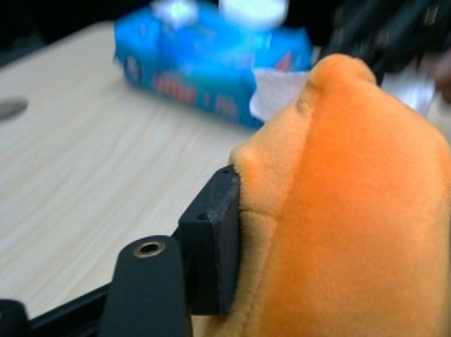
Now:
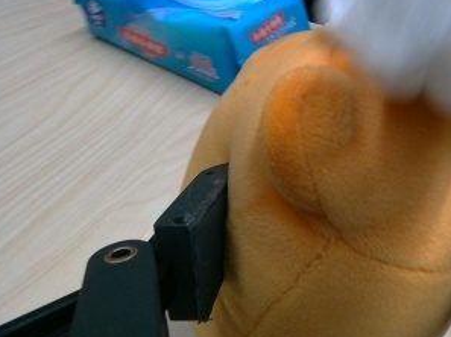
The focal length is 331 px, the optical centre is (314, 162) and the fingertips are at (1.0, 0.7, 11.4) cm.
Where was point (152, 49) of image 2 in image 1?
[182, 92]
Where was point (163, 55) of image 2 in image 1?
[191, 96]
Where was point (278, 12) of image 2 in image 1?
[288, 53]
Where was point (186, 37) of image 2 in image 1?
[210, 81]
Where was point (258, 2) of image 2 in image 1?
[269, 45]
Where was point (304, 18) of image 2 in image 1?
[309, 55]
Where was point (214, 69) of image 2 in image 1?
[236, 106]
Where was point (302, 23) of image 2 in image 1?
[309, 59]
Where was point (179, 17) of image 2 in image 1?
[204, 65]
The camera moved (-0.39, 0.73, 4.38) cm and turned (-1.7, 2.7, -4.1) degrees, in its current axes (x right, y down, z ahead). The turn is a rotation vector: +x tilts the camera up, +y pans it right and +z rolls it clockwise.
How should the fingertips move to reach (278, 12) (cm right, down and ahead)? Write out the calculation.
Match in image 1: (288, 53)
Lens distortion: small
Without the rotation = (288, 53) rotated by (1.7, -2.7, 4.1) degrees = (280, 39)
Parallax in y = 39 - 12 = 27 px
Pixels from centre = 39 - 162 = -123 px
Depth = (focal length * move down - pixels from centre * move ahead) / parallax = (331 * 0.73 - (-123) * 4.38) / 27 = (241.63 - (-538.74)) / 27 = 780.37 / 27 = 28.9 cm
Right of the camera = (x - centre x) * depth / focal length = (278 - 314) * 28.9 / 331 = -3.1 cm
Down from the camera = (y - centre y) * depth / focal length = (12 - 162) * 28.9 / 331 = -13.1 cm
From the fingertips = (right, down, depth) - fingertips = (-3.1, -13.1, 28.9) - (1.0, 0.7, 11.4) = (-4.1, -13.8, 17.5) cm
Between the fingers? no
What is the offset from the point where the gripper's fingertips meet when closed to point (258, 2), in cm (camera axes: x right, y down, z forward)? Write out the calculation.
Match in image 1: (269, 45)
Lens distortion: small
Without the rotation = (269, 45) rotated by (1.7, -2.7, 4.1) degrees = (261, 29)
Parallax in y = 29 - 2 = 27 px
Pixels from centre = 29 - 162 = -133 px
Depth = (focal length * move down - pixels from centre * move ahead) / parallax = (331 * 0.73 - (-133) * 4.38) / 27 = (241.63 - (-582.54)) / 27 = 824.17 / 27 = 30.5 cm
Right of the camera ~ -5.2 cm
Down from the camera ~ -15.0 cm
From the fingertips = (right, down, depth) - fingertips = (-5.2, -15.0, 30.5) - (1.0, 0.7, 11.4) = (-6.2, -15.7, 19.1) cm
Between the fingers? no
